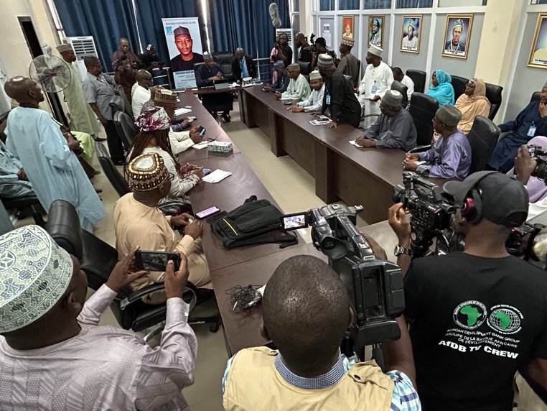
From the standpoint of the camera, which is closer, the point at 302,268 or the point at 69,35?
the point at 302,268

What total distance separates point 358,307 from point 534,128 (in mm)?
3599

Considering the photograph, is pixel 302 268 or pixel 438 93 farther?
pixel 438 93

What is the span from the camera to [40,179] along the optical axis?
3.20 metres

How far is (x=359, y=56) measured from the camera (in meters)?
7.13

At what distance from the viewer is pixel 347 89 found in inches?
159

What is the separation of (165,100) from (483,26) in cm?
417

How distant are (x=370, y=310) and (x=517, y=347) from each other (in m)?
0.48

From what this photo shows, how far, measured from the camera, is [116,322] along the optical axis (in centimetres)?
286

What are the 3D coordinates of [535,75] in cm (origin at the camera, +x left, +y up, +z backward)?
(-328, 163, -371)

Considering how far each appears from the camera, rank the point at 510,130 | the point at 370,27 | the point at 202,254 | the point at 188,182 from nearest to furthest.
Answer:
1. the point at 202,254
2. the point at 188,182
3. the point at 510,130
4. the point at 370,27

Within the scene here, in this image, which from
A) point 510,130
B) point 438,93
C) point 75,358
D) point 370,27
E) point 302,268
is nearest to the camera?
point 302,268

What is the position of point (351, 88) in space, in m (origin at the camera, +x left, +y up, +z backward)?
(-1.00, 1.47, -4.06)

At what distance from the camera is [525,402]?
48.6 inches

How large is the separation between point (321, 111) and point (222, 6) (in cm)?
554

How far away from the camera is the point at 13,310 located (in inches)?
34.4

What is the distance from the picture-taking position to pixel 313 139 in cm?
414

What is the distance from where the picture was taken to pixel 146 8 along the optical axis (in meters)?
8.03

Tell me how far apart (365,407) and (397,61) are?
21.6 feet

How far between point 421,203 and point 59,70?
17.5 ft

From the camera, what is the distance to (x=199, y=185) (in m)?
2.90

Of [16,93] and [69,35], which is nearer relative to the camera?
[16,93]

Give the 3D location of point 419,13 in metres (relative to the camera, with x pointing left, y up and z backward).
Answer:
(-2.48, 3.25, -5.24)
